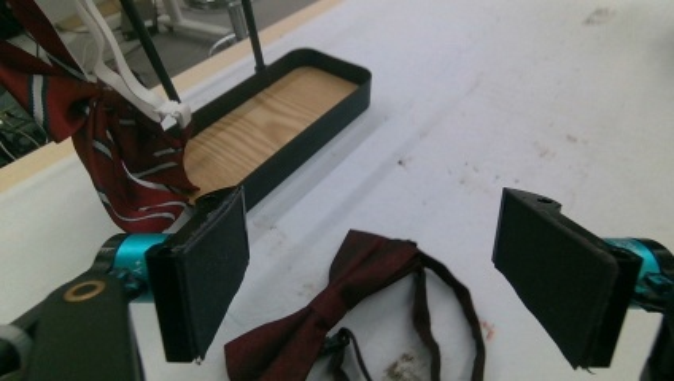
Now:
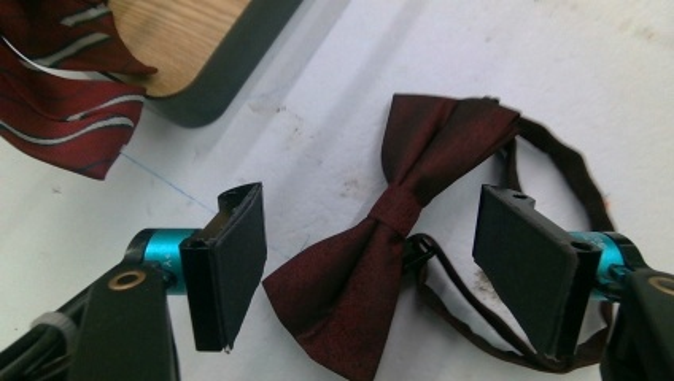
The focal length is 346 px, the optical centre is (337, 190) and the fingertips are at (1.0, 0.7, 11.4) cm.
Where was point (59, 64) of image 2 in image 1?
[144, 177]
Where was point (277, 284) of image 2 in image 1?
[234, 347]
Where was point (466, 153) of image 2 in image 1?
[381, 272]
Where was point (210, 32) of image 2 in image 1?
[240, 171]
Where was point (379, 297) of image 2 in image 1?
[298, 361]
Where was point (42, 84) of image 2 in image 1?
[132, 188]
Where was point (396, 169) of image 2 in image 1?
[334, 277]
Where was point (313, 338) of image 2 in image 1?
out of view
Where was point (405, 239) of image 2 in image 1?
[332, 330]
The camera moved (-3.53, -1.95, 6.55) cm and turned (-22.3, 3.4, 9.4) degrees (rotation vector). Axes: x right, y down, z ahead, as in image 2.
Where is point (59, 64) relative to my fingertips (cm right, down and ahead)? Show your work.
Same point in image 1: (144, 177)
Lens distortion: small
Without the rotation = (144, 177) rotated by (22.3, -3.4, -9.4) degrees = (88, 69)
Disparity in x = 88 - 59 = 29 px
Pixels from centre = 88 - 337 = -249 px
Depth = (focal length · move right - pixels from centre · move ahead) / disparity = (346 · (-3.53) - (-249) · 6.55) / 29 = (-1221.38 - (-1630.95)) / 29 = 409.57 / 29 = 14.1 cm
Right of the camera = (x - centre x) · depth / focal length = (59 - 337) · 14.1 / 346 = -11.3 cm
Down from the camera = (y - centre y) · depth / focal length = (64 - 190) · 14.1 / 346 = -5.1 cm
Offset = (right, down, depth) - fingertips = (-11.3, -5.1, 14.1) - (1.0, 0.7, 11.4) = (-12.3, -5.8, 2.7) cm
Between the fingers? no
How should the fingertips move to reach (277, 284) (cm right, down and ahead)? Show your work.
Same point in image 1: (234, 347)
Lens distortion: small
Without the rotation = (234, 347) rotated by (22.3, -3.4, -9.4) degrees = (237, 219)
Disparity in y = 219 - 284 = -65 px
Pixels from centre = 219 - 190 = 29 px
Depth = (focal length · move down - pixels from centre · move ahead) / disparity = (346 · (-1.95) - 29 · 6.55) / (-65) = (-674.7 - 189.95) / (-65) = -864.65 / (-65) = 13.3 cm
Right of the camera = (x - centre x) · depth / focal length = (277 - 337) · 13.3 / 346 = -2.3 cm
Down from the camera = (y - centre y) · depth / focal length = (284 - 190) · 13.3 / 346 = 3.6 cm
Offset = (right, down, depth) - fingertips = (-2.3, 3.6, 13.3) - (1.0, 0.7, 11.4) = (-3.3, 2.9, 1.9) cm
Between the fingers? no
